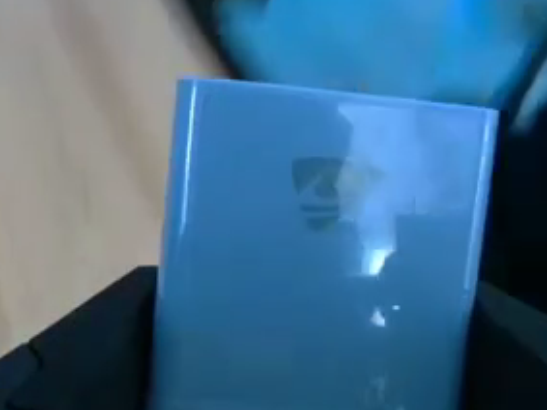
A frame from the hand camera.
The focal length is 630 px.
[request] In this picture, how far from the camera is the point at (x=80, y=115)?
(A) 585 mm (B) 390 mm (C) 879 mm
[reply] (B)
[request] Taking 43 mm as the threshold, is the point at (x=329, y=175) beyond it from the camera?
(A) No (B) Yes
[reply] (B)
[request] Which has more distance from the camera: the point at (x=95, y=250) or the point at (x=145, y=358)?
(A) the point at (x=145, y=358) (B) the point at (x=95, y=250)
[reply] (B)
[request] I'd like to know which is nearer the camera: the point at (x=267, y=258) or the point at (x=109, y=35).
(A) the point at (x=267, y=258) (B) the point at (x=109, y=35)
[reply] (A)
